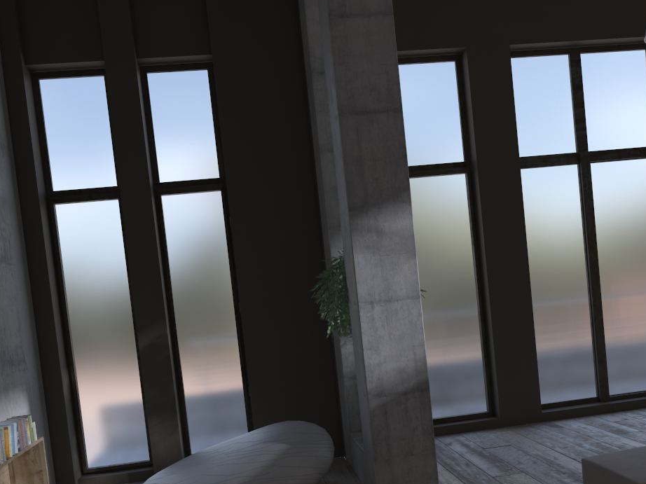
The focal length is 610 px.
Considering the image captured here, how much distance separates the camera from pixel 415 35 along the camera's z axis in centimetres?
710

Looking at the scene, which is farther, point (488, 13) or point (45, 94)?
point (488, 13)

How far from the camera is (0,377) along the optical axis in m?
4.92

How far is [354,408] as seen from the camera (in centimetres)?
575

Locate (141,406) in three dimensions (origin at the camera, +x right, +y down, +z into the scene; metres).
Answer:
(-1.93, 1.73, 6.32)

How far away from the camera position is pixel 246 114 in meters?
6.45

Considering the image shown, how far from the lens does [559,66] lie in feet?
24.7

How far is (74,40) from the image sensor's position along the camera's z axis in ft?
21.1

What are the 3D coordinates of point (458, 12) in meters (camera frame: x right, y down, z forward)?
(1.49, -2.49, 7.19)

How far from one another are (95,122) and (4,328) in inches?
95.3

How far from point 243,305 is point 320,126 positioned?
191 centimetres

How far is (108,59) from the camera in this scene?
633 centimetres

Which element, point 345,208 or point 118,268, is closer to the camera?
point 345,208

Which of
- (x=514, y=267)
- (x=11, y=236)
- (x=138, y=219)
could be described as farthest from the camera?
(x=514, y=267)

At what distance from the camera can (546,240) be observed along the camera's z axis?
7.29 m

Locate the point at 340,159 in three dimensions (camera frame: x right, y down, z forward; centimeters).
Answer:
(13, -63, 491)

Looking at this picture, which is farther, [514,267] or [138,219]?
[514,267]

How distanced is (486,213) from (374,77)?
2729 mm

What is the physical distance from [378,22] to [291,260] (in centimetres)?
244

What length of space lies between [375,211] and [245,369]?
2621 mm

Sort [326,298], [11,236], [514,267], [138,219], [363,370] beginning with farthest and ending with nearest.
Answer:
[514,267] > [138,219] > [11,236] > [326,298] > [363,370]

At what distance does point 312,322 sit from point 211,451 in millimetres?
1702

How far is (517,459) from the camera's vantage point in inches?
216
